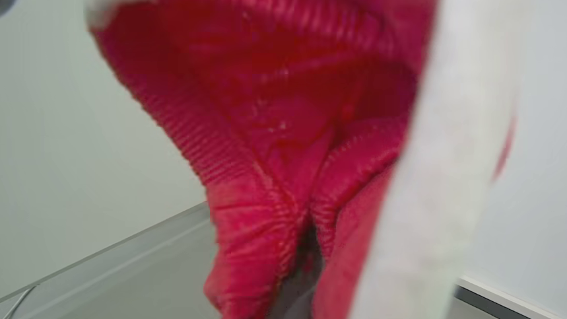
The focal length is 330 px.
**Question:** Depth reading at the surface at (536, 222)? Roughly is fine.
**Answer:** 52 cm

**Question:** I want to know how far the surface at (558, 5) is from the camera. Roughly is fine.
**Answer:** 43 cm

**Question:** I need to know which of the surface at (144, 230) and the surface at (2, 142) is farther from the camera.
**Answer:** the surface at (144, 230)

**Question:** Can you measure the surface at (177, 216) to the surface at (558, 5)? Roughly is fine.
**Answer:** 88 cm

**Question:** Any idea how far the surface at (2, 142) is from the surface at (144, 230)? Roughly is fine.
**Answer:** 32 cm

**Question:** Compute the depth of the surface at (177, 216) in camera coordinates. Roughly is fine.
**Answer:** 87 cm

